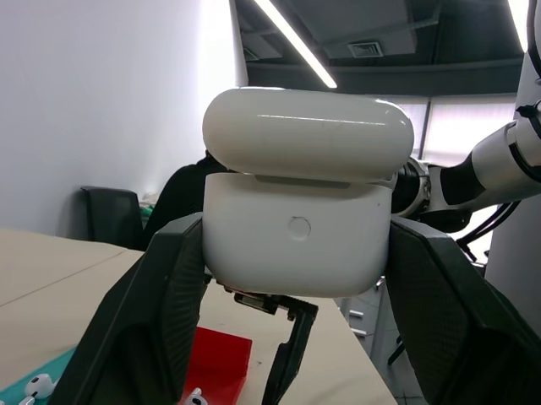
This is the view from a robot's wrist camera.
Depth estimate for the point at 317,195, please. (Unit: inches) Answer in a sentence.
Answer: The depth of the point at 317,195 is 3.3 inches.
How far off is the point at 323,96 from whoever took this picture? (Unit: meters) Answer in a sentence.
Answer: The point at 323,96 lies at roughly 0.077 meters from the camera.
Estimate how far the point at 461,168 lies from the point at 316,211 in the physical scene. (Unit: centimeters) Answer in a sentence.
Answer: The direct distance between the point at 316,211 and the point at 461,168 works out to 30.3 centimeters.
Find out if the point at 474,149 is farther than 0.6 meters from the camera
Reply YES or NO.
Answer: NO
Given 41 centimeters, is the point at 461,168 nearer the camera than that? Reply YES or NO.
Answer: YES
